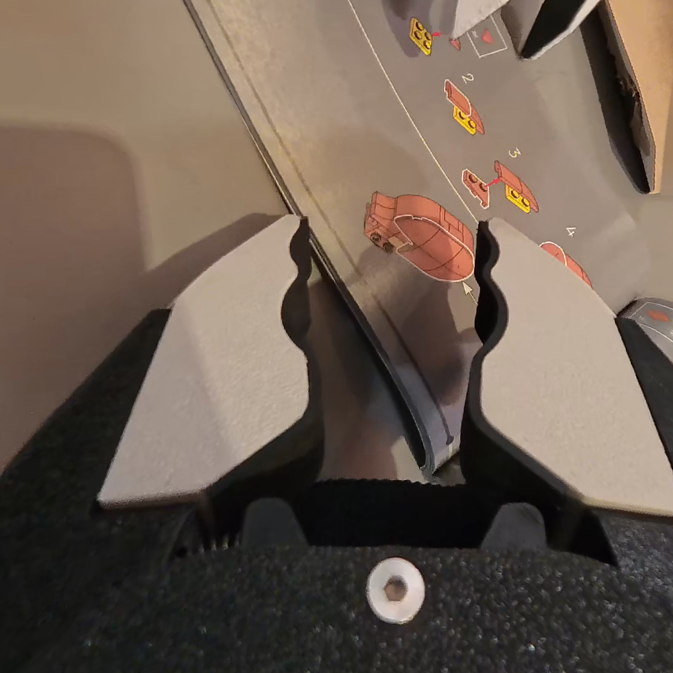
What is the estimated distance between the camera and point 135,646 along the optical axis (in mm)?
54

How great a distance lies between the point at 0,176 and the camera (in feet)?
0.424

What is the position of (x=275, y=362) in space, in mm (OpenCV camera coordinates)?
(-9, 3, 85)

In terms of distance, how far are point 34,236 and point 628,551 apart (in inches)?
5.64

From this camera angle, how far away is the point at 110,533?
0.066 meters

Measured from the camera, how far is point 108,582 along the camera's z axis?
0.062m

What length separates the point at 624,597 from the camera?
52 mm

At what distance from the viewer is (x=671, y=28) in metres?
0.227

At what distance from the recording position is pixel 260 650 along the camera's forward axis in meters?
0.053

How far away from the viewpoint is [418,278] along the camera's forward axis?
16.7 cm

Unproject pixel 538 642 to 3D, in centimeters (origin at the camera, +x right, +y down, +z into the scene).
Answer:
(2.0, 2.8, 5.0)

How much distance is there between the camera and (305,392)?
80 mm

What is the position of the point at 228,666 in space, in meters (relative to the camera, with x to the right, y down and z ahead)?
(-0.009, 0.029, 0.052)
